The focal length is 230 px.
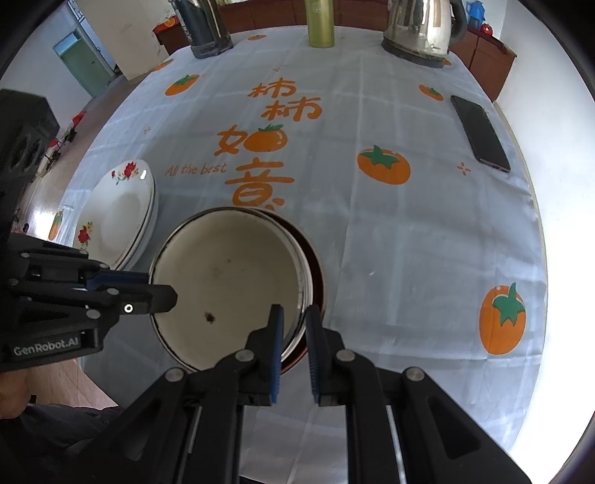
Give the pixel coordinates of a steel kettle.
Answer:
(420, 29)

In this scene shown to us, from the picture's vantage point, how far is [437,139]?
0.770 feet

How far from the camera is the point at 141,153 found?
30.8cm

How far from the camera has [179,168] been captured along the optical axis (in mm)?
275

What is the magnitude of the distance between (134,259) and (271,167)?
0.19m

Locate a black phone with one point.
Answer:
[479,134]

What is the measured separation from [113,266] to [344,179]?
271 millimetres

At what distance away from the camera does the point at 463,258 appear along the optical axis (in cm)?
18.7

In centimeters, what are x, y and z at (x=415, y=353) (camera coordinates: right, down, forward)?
(11.3, 8.9, 17.1)

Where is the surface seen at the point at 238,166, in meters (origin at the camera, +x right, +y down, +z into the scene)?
(-0.064, -0.107, 0.256)

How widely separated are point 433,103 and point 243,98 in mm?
319

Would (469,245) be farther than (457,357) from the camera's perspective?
Yes

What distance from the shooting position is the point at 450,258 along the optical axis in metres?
0.19

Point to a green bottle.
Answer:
(319,22)

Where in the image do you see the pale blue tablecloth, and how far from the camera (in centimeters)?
(409,242), 20.2 centimeters

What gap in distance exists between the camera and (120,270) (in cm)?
19.7

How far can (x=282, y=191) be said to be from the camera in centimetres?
23.6

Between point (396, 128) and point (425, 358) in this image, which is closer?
point (425, 358)

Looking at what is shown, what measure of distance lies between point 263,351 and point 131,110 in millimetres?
646

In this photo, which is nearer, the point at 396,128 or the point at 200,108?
the point at 396,128

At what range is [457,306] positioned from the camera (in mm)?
176
